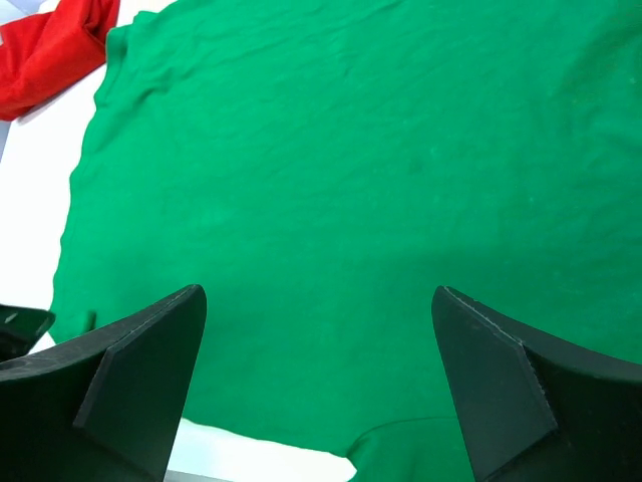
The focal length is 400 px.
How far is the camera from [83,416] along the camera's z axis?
0.075 metres

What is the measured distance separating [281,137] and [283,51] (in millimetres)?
94

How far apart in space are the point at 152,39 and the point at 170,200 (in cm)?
22.7

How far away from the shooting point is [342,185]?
1.001 ft

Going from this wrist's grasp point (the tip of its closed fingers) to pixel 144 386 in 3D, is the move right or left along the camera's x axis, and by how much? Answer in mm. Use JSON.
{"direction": "left", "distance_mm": 42}

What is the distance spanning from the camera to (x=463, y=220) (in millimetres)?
255

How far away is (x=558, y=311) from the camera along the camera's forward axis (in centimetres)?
21.7

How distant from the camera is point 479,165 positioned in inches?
10.20

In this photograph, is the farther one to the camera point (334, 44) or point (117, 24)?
point (117, 24)

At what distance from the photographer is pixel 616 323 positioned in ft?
0.668

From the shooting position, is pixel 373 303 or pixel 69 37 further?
pixel 69 37

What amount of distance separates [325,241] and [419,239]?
0.071m

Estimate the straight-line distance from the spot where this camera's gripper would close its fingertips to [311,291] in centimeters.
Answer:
14.5

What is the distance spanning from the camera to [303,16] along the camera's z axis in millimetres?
376

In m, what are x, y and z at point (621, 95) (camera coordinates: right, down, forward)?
(0.178, -0.085, 0.230)

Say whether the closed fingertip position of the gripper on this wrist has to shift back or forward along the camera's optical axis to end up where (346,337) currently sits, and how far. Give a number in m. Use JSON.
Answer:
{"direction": "forward", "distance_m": 0.122}

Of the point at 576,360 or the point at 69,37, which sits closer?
the point at 576,360

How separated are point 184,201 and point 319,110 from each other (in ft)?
0.520

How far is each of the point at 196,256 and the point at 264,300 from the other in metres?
0.090

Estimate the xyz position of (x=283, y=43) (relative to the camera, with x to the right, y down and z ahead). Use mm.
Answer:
(-34, -189, 379)

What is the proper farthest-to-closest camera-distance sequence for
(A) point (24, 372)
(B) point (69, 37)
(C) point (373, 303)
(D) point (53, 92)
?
(D) point (53, 92)
(B) point (69, 37)
(C) point (373, 303)
(A) point (24, 372)

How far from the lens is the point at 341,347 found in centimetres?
27.1

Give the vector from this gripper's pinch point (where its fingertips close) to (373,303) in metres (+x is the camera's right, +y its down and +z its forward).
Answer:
(0.040, 0.025, 0.120)

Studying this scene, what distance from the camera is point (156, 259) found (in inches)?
15.05

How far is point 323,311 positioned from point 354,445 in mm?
88

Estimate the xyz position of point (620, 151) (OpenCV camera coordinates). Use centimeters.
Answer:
(17.2, -5.1, 22.3)

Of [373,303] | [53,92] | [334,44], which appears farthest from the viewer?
[53,92]
